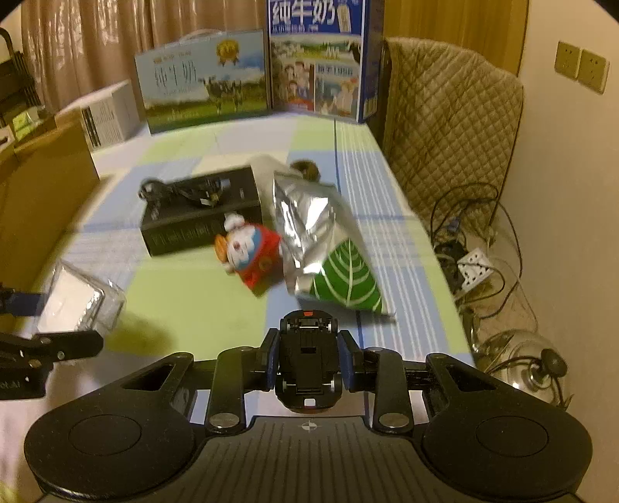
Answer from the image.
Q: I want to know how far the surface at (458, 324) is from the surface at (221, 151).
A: 0.439m
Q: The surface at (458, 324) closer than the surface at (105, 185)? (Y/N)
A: Y
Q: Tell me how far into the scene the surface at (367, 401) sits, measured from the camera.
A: 0.186m
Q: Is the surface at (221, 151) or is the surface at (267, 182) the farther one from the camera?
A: The surface at (221, 151)
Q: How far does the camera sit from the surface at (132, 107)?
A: 0.547m
